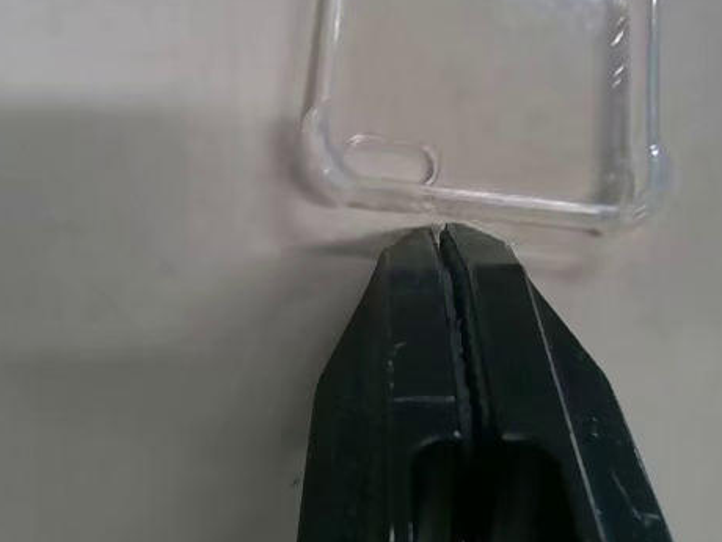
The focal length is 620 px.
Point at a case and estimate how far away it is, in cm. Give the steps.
Location: (484, 71)
Opposite edges: (318, 29), (657, 46)
Apparent size = sqrt((657 - 318)^2 + (46 - 29)^2) = 339 px
True size: about 6.0 cm
Depth = focal length * true size / apparent size = 620 * 6.0 / 339 = 11.0 cm
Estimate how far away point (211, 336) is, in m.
0.093
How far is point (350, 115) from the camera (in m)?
0.102
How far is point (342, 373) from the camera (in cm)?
6.7
